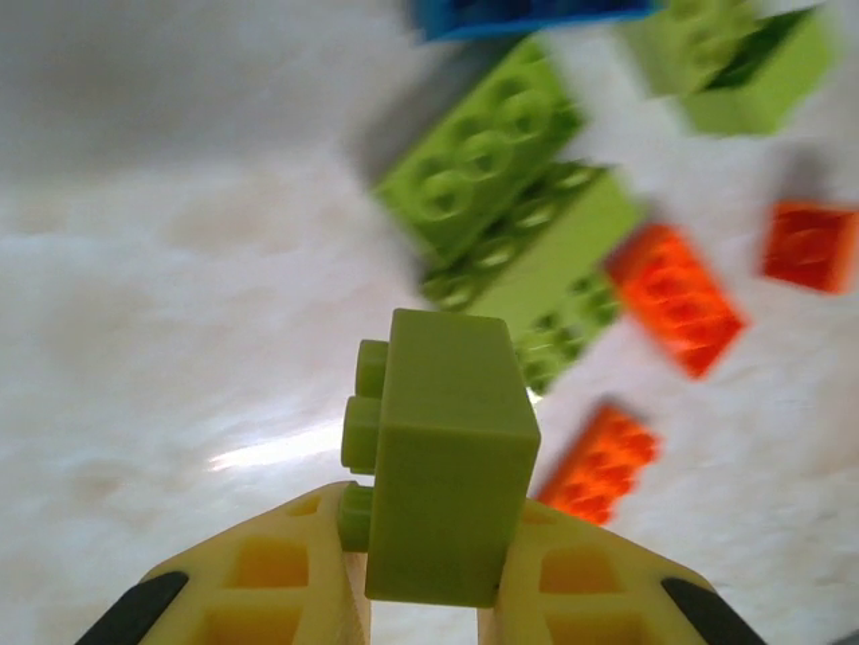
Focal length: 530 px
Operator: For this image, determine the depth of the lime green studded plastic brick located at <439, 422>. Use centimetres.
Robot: I'd say 6.5 centimetres.
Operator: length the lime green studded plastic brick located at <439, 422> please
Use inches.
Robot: around 1.8 inches
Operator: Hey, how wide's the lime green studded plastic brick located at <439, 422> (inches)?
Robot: It measures about 1.1 inches.
